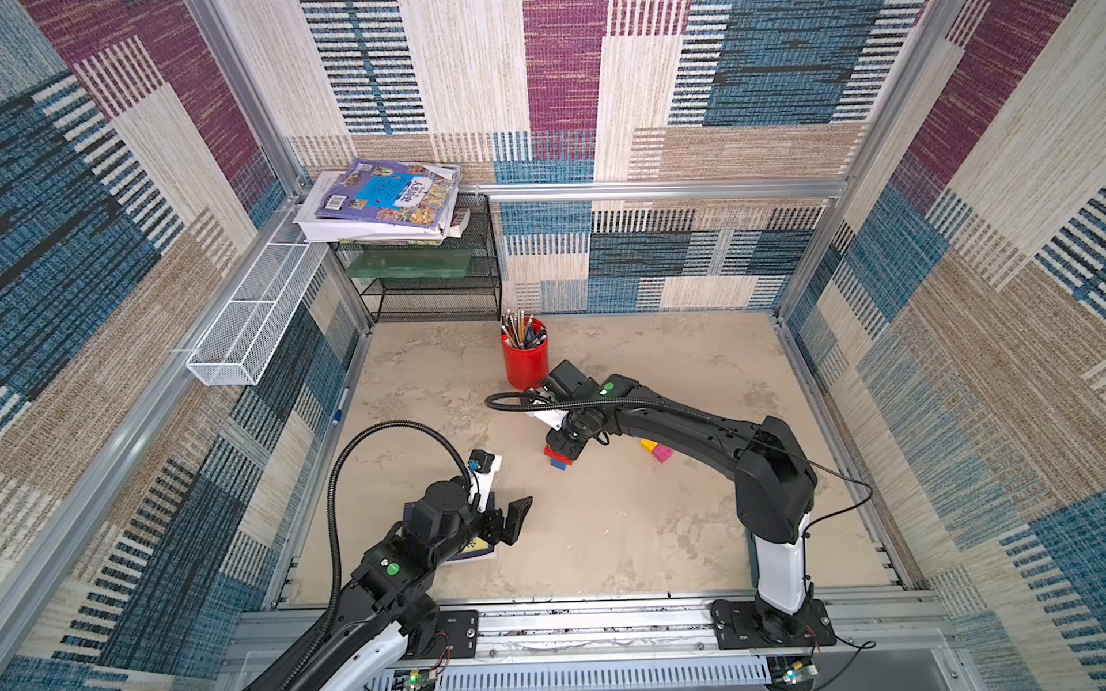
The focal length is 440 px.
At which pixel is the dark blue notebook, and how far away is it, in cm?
(478, 546), 82.6 cm
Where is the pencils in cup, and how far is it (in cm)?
(519, 330), 102.3 cm
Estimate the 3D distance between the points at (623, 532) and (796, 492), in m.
0.417
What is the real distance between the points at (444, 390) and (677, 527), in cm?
61.7
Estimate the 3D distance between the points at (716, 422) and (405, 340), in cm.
89.4
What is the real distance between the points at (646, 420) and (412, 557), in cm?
37.3
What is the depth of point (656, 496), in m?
0.915
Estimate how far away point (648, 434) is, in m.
0.590
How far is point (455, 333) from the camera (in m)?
1.206
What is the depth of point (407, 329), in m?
1.234
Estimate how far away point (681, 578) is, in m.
0.810
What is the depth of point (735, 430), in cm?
52.6
